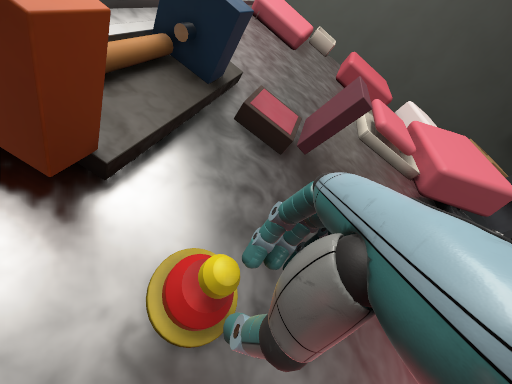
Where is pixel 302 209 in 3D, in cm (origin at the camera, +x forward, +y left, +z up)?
(15.9, -3.3, -1.2)

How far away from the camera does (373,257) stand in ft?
0.238

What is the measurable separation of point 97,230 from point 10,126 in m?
0.120

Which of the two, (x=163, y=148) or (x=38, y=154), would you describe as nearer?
(x=38, y=154)

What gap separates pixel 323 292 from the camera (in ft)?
0.268

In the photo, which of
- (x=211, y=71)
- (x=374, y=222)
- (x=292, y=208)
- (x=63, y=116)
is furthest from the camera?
(x=211, y=71)

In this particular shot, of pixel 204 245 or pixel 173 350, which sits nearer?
pixel 173 350

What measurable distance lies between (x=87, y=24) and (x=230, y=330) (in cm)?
22.9

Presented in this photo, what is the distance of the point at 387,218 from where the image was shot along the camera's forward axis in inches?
3.06

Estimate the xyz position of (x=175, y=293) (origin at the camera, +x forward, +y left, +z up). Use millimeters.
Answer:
(229, 81, -102)

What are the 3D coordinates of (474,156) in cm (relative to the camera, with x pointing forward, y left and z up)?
(100.3, -96.6, 15.7)

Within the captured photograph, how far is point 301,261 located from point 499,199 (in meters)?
1.195

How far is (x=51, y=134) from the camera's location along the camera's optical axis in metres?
0.191

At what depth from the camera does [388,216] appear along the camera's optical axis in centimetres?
7.8

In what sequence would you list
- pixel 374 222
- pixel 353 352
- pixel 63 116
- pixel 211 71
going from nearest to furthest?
pixel 374 222 → pixel 63 116 → pixel 353 352 → pixel 211 71

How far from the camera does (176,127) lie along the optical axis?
0.406m

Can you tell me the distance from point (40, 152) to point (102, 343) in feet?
0.591

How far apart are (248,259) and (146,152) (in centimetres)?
25.0

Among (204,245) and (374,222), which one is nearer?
(374,222)

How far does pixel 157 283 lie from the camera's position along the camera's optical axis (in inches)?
9.72

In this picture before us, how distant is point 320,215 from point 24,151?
26.6cm

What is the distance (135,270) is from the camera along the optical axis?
25.1 cm

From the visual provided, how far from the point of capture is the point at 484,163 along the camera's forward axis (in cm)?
96.9
